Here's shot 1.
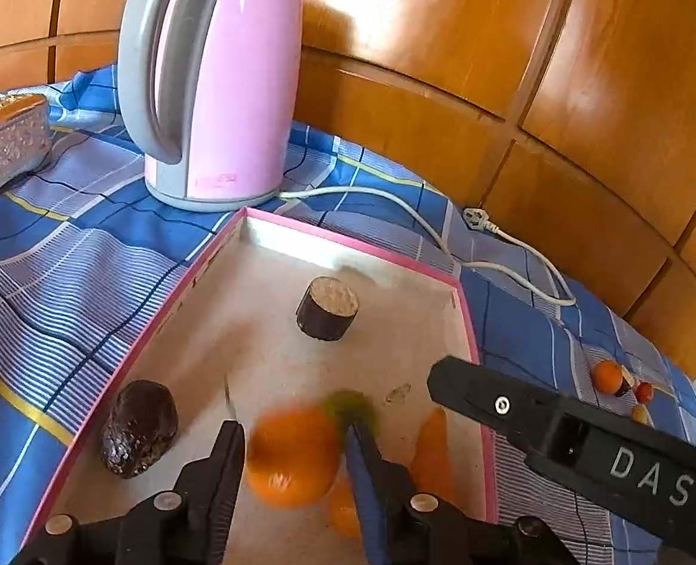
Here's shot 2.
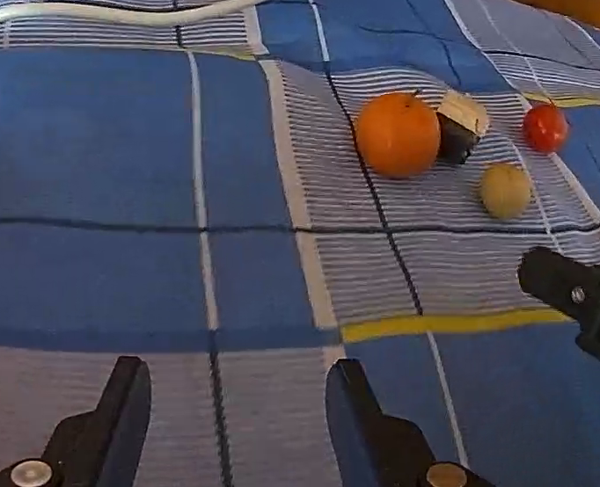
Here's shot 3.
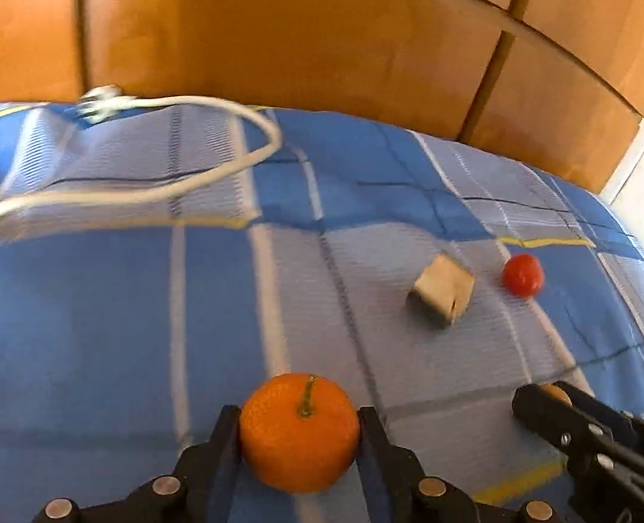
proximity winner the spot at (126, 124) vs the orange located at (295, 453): The orange located at (295, 453).
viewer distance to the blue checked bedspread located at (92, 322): 5in.
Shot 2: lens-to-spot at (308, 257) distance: 8in.
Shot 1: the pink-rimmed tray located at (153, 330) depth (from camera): 6in.
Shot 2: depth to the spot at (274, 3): 11in.
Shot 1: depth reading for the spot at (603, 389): 13in.
